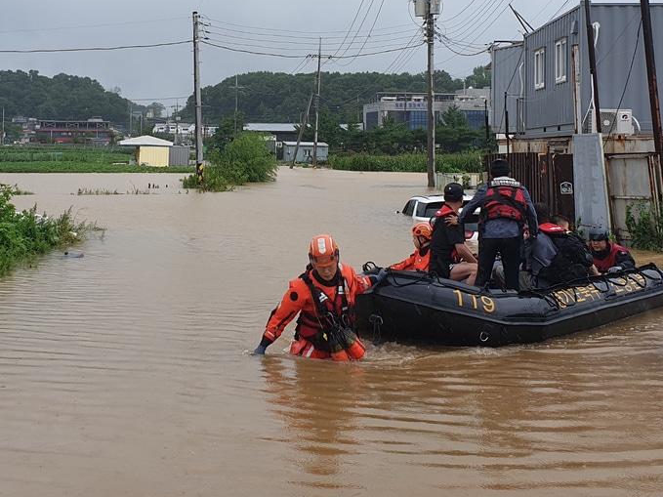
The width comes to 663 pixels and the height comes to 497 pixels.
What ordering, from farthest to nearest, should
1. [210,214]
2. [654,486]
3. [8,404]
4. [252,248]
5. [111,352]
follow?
[210,214]
[252,248]
[111,352]
[8,404]
[654,486]

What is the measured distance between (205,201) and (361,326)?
24723mm

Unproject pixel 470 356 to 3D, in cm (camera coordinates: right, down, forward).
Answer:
(123, 97, 910)

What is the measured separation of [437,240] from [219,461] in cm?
553

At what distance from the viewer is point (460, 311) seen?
30.4ft

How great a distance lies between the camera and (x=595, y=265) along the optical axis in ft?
38.7

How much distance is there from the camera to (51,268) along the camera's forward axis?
52.8 ft

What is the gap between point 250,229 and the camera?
80.8 feet

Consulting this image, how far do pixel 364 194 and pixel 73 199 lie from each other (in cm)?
1144

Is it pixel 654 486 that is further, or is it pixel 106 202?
pixel 106 202

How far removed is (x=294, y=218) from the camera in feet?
93.3

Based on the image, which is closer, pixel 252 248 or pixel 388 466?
pixel 388 466

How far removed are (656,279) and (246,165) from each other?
35.7m

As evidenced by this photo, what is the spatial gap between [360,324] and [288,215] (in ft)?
64.2

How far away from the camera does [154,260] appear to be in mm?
17855

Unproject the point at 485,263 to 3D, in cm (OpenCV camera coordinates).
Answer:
(157, 15, 1045)

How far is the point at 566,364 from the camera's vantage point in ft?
29.1

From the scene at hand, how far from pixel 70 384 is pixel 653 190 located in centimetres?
1277

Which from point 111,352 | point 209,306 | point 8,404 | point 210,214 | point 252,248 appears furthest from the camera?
point 210,214

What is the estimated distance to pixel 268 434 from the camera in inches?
252

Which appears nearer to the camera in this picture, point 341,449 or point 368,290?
point 341,449

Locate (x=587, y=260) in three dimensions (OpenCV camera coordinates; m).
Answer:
(2.76, 0.13, 11.17)

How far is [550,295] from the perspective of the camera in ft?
32.6
